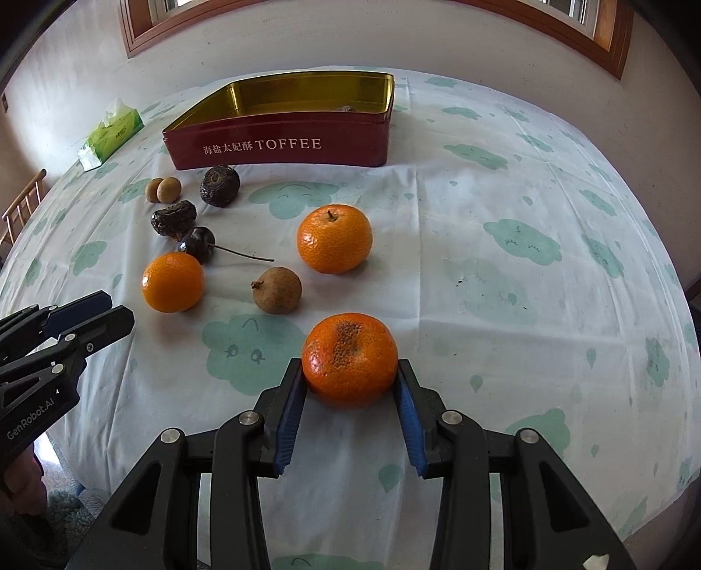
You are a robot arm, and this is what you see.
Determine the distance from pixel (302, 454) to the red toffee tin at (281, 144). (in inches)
Somewhere around 9.1 inches.
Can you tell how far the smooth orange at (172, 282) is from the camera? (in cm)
Its depth is about 12.5 centimetres.
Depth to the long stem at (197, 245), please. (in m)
0.149 metres or so.
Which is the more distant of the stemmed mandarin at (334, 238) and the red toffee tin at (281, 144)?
the red toffee tin
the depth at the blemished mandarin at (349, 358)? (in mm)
Roughly 100 millimetres from the viewpoint.
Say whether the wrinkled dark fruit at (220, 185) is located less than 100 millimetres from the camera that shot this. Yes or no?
No.
